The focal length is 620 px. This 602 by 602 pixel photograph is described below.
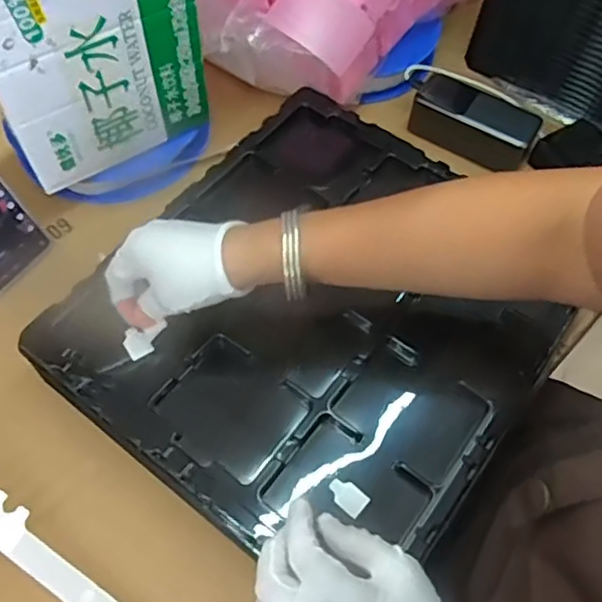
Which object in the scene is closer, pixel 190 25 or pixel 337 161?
pixel 190 25

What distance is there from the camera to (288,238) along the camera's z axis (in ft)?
1.432

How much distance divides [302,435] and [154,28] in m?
0.360

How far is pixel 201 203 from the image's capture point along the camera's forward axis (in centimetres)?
55.7

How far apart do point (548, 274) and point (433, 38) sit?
460 millimetres

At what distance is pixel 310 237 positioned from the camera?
43.5 centimetres

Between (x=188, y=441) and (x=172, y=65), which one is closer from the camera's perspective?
(x=188, y=441)

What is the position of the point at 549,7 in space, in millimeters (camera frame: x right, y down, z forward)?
(315, -372, 785)

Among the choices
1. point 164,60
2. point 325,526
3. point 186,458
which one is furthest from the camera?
point 164,60

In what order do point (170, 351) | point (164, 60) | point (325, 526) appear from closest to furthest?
1. point (325, 526)
2. point (170, 351)
3. point (164, 60)

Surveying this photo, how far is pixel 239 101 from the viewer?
2.406 ft

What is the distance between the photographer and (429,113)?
0.672 metres

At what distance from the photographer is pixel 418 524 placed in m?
0.424

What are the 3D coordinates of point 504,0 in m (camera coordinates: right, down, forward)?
(0.270, -0.399, 0.820)

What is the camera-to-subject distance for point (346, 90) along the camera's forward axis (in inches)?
27.27

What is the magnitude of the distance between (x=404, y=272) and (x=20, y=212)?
1.202 ft

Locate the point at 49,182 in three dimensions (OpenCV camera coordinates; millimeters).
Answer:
(-234, -111, 577)

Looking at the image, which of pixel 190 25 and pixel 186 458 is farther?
pixel 190 25

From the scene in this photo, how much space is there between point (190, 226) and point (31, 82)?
0.181 m

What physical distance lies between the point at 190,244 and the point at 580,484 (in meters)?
0.285

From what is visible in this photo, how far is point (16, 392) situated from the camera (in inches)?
20.95

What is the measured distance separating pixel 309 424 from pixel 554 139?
429 mm

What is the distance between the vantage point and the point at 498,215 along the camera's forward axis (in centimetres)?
39.9
